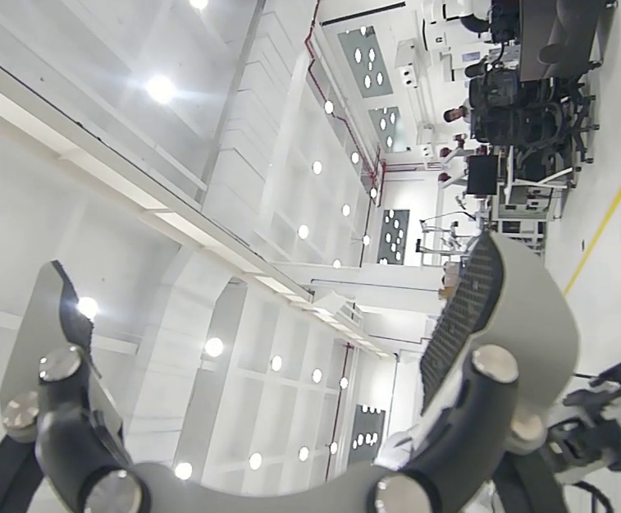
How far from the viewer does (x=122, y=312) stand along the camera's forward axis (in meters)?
3.463

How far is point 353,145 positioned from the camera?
6.847 metres

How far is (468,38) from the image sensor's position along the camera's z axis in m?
3.871

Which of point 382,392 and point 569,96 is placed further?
point 382,392

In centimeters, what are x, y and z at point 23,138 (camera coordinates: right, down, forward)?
(-200.5, -84.0, 244.3)

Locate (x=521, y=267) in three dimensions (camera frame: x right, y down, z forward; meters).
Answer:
(0.046, 0.002, 0.093)

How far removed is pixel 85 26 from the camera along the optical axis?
282.8 cm

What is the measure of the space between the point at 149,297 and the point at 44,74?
2149mm

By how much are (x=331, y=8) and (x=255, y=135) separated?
2764 millimetres

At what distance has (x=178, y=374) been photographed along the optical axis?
3.782 m

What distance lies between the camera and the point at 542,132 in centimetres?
429.1

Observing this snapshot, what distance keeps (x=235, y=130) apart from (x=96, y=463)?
445.1cm

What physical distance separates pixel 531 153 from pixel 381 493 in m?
5.327

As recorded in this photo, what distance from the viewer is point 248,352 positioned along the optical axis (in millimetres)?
4995

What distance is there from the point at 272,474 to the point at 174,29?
5782 mm

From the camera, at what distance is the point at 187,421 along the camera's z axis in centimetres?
424.7

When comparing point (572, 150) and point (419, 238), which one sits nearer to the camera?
point (572, 150)

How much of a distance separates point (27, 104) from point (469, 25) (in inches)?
143.54

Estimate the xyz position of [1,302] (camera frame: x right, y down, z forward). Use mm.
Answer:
(-2255, 348, 2574)

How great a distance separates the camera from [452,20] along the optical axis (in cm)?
371.4

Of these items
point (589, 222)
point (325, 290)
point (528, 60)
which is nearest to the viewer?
point (528, 60)

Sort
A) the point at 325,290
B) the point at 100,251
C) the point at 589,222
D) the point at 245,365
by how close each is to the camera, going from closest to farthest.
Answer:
the point at 100,251
the point at 589,222
the point at 245,365
the point at 325,290

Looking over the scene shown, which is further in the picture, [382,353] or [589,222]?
[382,353]
